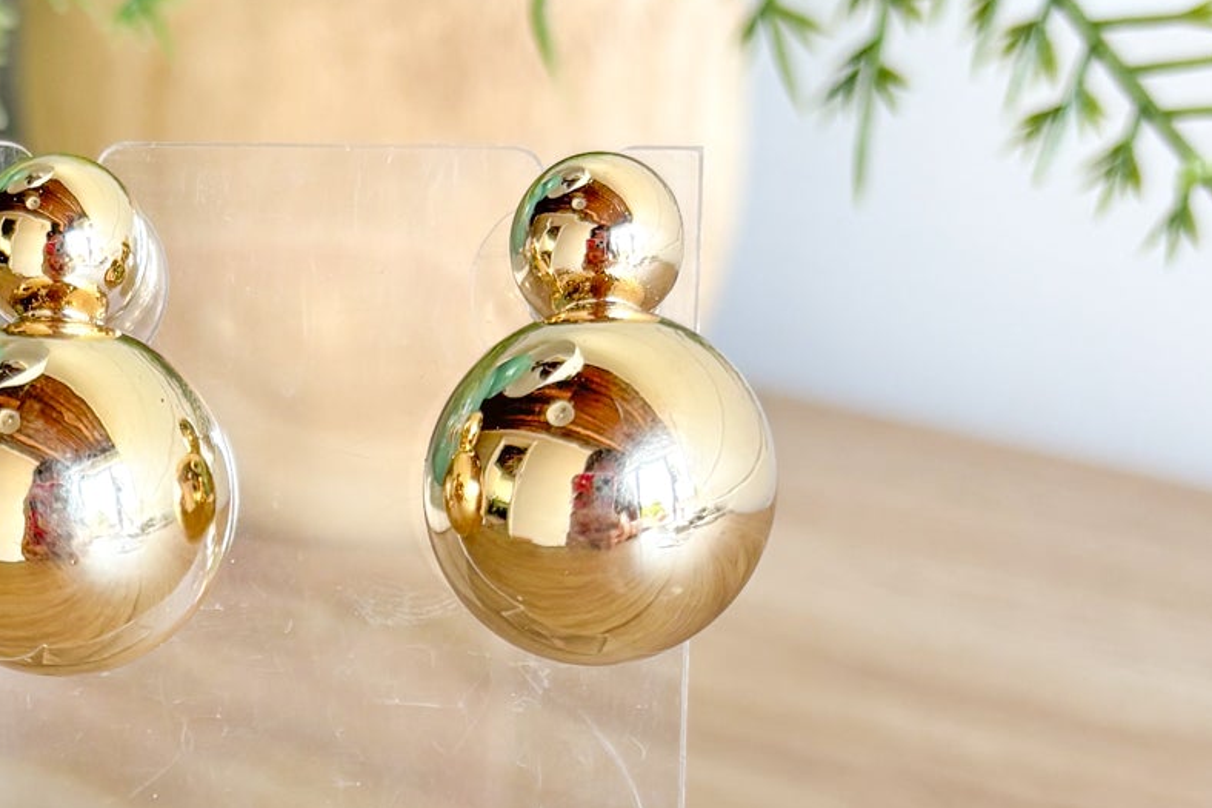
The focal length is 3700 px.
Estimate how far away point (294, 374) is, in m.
0.248
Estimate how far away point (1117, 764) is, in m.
0.333
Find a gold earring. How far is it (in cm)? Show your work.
Position in the image: (62, 440)
Endpoints: (54, 673), (62, 156)
Span in pixels = √((62 - 54)² + (673 - 156)²) = 517 px
Physical span ≈ 3.1 cm
Depth = focal length × physical span / span in pixels = 3700 × 3.1 / 517 = 22.2 cm
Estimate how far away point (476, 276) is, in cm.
24.9
